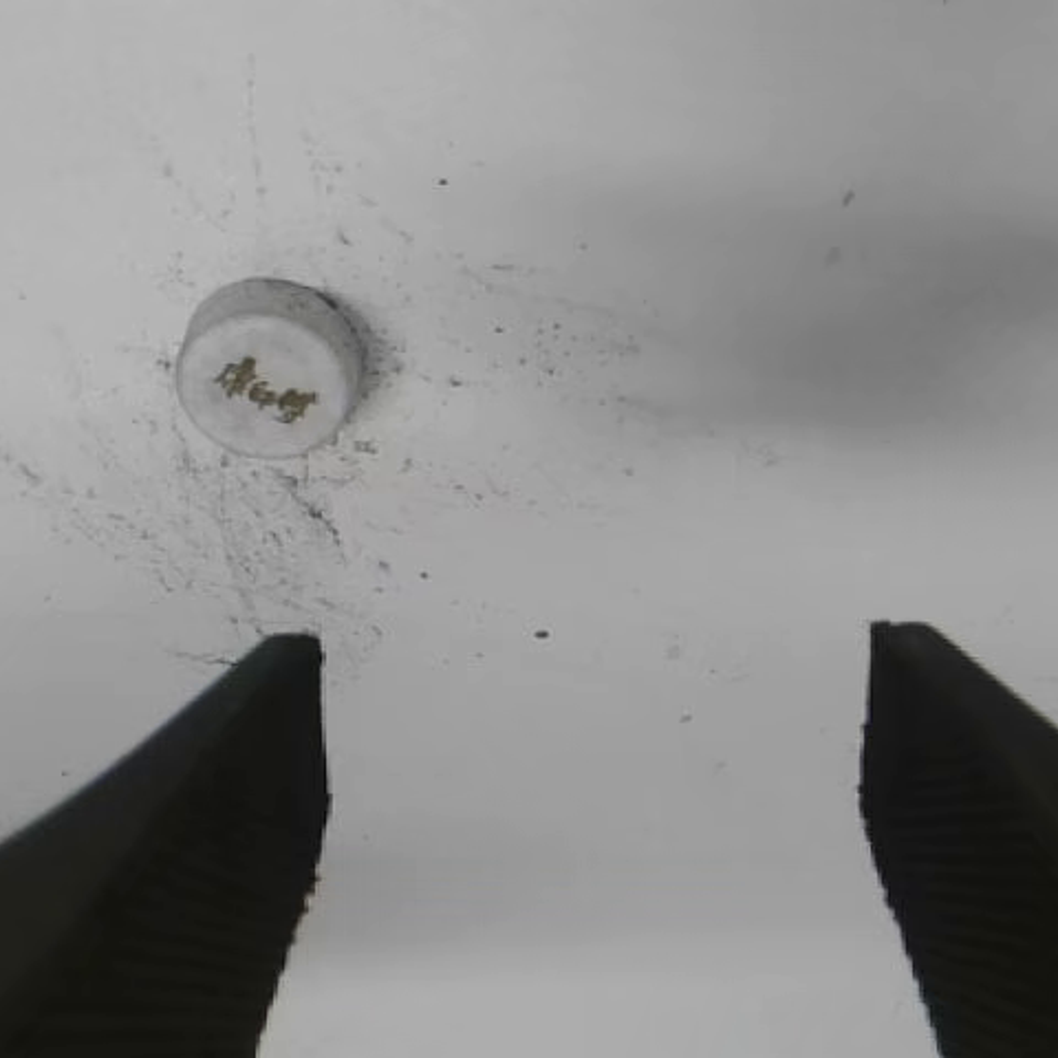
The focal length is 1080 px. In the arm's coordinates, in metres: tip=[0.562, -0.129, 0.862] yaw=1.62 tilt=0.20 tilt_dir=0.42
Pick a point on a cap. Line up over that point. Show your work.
Cap: pixel (272, 375)
Going straight down, the gripper lands at: (557, 349)
Error right in the image ~ -0.048 m
Error up in the image ~ 0.003 m
Image right, in the arm's axes = (cos(yaw), sin(yaw)) = (cos(1.62), sin(1.62)) = (-0.049, 0.999)
Image up, in the arm's axes = (-sin(yaw), cos(yaw)) = (-0.999, -0.049)
Move = error right * image right + error up * image up = -0.048 * (-0.049, 0.999) + 0.003 * (-0.999, -0.049) = (-0.001, -0.048) m
Goal = tip + move = (0.562, -0.129) + (-0.001, -0.048) = (0.561, -0.177) m
Length of the move = sqrt((-0.001)**2 + (-0.048)**2) = 0.048 m
Lined up before the move (within 0.02 m)? 0.048 >= 0.02, so no
